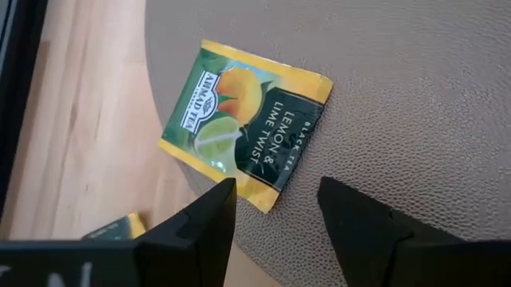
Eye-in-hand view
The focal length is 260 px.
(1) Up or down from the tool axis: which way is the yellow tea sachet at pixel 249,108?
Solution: up
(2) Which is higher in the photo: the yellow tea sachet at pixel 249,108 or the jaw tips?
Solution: the yellow tea sachet at pixel 249,108
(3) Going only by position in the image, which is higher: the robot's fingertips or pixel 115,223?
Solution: the robot's fingertips
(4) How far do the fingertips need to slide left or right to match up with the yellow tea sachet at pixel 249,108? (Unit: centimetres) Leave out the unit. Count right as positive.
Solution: -1.4
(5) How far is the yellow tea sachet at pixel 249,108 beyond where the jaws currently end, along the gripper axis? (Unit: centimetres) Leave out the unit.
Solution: 1.5
